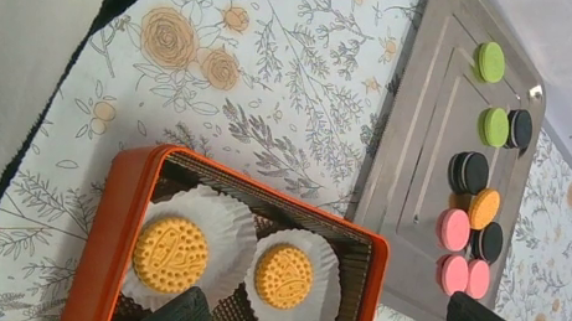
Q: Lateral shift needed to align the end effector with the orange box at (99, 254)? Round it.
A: Left 13 centimeters
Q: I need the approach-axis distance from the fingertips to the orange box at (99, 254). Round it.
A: 10 centimeters
